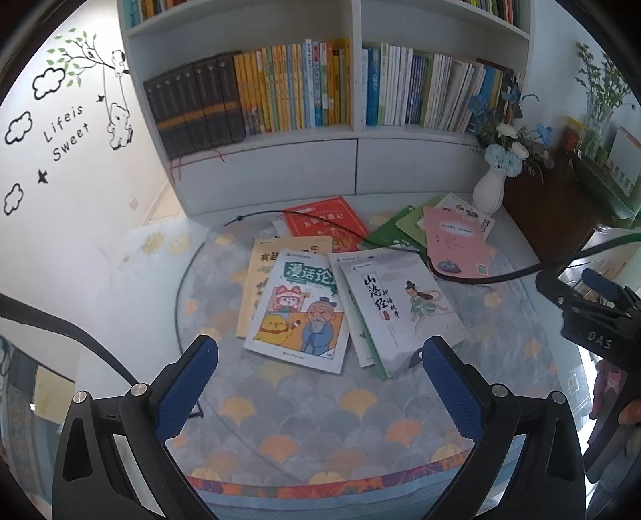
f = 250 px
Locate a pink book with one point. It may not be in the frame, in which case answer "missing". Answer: (457,244)
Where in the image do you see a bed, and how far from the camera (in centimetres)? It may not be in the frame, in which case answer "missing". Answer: missing
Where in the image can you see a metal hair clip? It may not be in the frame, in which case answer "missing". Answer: missing
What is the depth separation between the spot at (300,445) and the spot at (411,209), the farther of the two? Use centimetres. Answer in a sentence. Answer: The depth of the spot at (411,209) exceeds that of the spot at (300,445) by 28.2 centimetres.
